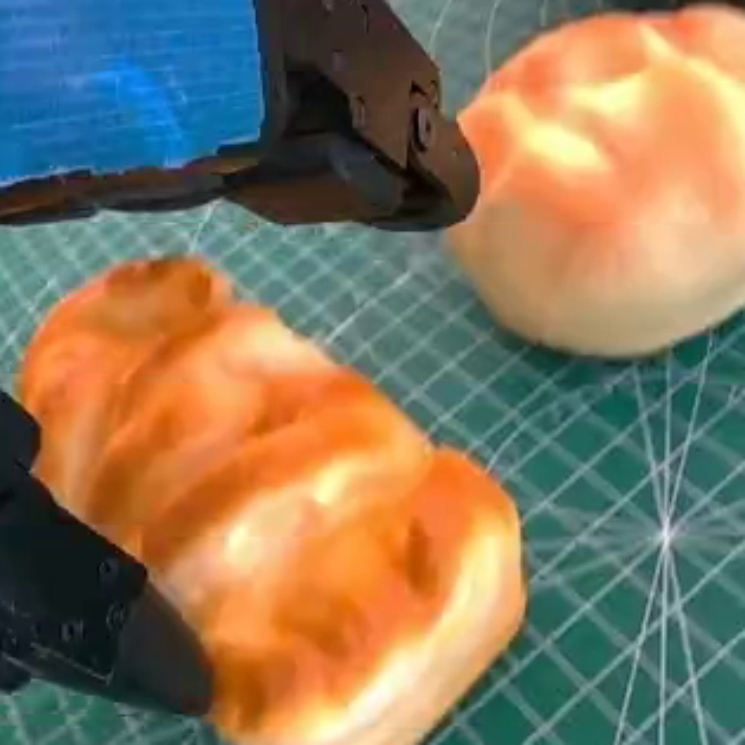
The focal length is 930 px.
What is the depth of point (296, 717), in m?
0.128
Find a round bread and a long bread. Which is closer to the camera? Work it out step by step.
Round bread: at (649, 169), depth: about 16.6 cm
Long bread: at (258, 512), depth: about 13.4 cm
Depths: 13.4 < 16.6
Closer: long bread
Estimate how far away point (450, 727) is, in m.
0.156
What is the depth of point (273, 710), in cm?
12.9
